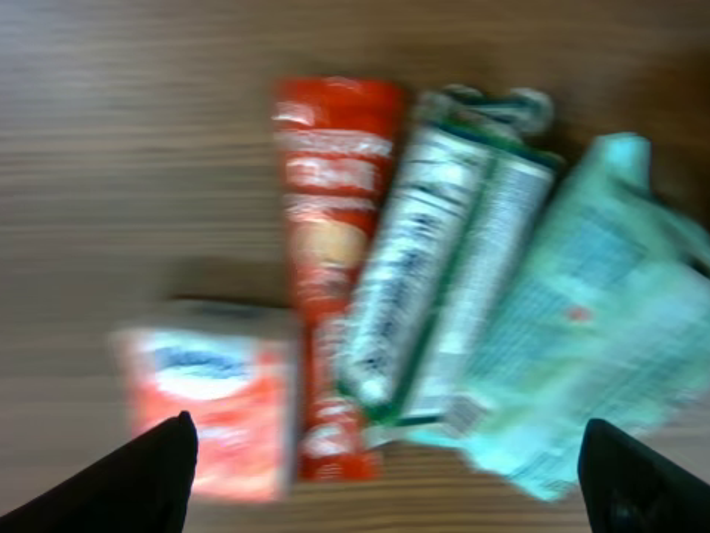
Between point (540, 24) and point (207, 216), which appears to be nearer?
point (540, 24)

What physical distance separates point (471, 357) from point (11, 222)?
17.0 centimetres

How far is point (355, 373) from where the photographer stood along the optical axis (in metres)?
0.16

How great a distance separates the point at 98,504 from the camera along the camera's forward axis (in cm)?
6.7

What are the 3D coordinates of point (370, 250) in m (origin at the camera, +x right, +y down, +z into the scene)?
(0.006, -0.005, 0.161)

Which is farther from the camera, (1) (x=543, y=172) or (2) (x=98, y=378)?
(2) (x=98, y=378)

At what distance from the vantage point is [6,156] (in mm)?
170

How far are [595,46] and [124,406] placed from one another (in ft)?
0.73

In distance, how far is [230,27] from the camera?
0.15 meters

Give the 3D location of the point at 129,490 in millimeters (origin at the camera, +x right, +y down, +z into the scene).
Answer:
(-34, 34, 74)

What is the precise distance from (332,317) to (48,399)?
0.13m

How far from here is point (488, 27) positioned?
14.3 centimetres

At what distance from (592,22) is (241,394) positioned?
6.51 inches

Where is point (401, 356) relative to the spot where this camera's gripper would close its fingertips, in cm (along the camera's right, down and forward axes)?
(0.9, -0.5, 6.2)

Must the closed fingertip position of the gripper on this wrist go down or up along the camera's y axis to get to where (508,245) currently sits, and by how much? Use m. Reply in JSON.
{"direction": "up", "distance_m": 0.041}

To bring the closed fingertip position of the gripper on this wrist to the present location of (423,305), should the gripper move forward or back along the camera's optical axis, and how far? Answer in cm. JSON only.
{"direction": "forward", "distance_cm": 5.5}

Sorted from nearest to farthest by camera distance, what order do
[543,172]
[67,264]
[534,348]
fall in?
[543,172], [534,348], [67,264]

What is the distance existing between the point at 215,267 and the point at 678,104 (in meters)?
0.17

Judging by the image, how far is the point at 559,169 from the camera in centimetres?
15.5

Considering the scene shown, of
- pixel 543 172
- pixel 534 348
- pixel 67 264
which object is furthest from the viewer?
pixel 67 264

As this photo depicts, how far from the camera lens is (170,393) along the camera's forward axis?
172mm

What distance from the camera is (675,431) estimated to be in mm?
196

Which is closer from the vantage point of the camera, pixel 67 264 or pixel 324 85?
pixel 324 85

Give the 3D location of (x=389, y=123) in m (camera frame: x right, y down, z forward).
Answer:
(0.011, -0.045, 0.151)

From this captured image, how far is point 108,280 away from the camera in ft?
0.61

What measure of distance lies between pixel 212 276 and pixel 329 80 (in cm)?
8.2

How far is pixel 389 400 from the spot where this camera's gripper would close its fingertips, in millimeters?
69
